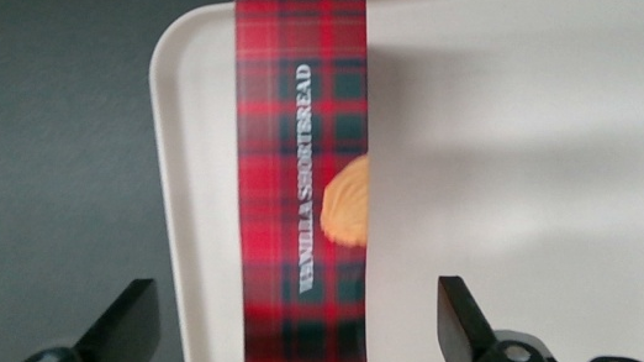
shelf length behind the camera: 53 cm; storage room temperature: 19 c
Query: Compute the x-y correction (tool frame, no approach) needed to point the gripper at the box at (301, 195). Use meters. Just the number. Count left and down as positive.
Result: [-0.003, -0.034]
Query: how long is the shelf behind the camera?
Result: it's 53 cm long
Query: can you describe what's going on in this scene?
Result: a long package with a plaid pattern is lying across a pale tray on a dark grey surface. two black gripper fingers poke in from the bottom edge, one on each side of the package.
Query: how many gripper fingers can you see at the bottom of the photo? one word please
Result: two
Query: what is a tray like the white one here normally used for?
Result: it's normally used for holding or carrying things like food.
